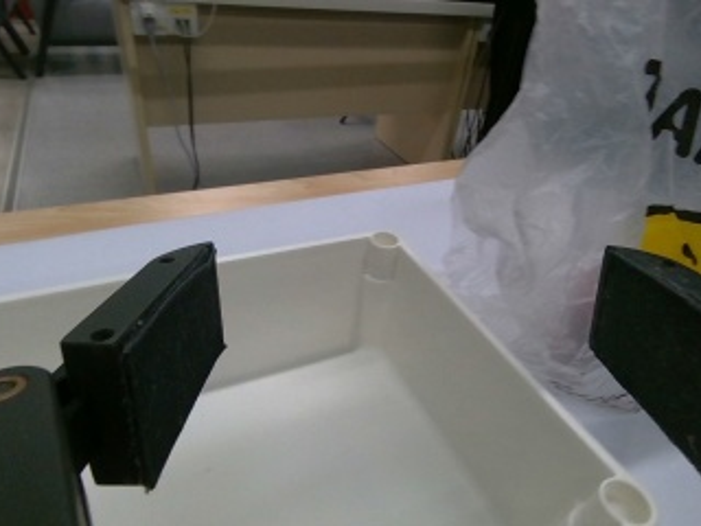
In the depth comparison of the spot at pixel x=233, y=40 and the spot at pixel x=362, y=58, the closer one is the spot at pixel x=233, y=40.
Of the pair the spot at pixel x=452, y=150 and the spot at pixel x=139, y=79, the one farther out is the spot at pixel x=452, y=150.
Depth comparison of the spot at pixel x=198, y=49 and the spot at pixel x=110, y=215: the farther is the spot at pixel x=198, y=49.
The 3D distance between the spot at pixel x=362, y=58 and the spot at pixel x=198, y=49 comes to 2 feet.
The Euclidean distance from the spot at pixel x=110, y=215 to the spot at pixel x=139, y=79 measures 4 feet.
